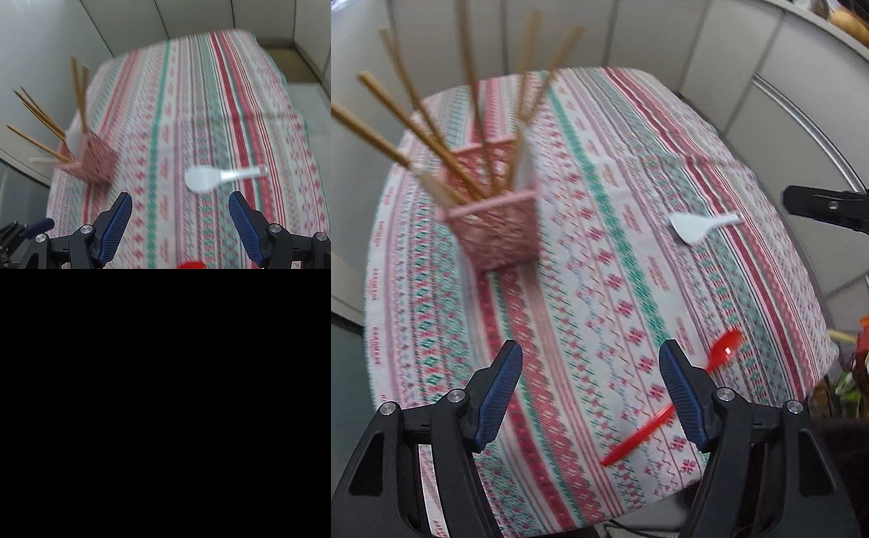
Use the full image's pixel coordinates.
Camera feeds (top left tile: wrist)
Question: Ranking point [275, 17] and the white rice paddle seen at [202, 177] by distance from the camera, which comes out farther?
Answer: point [275, 17]

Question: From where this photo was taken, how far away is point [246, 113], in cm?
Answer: 30.5 cm

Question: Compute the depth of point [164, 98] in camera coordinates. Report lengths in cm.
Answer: 41.0 cm

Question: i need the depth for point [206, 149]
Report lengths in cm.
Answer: 29.7 cm

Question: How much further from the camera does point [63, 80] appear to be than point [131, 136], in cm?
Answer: 29.4 cm

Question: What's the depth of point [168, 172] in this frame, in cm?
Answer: 29.7 cm

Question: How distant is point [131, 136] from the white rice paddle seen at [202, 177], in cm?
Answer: 17.8 cm

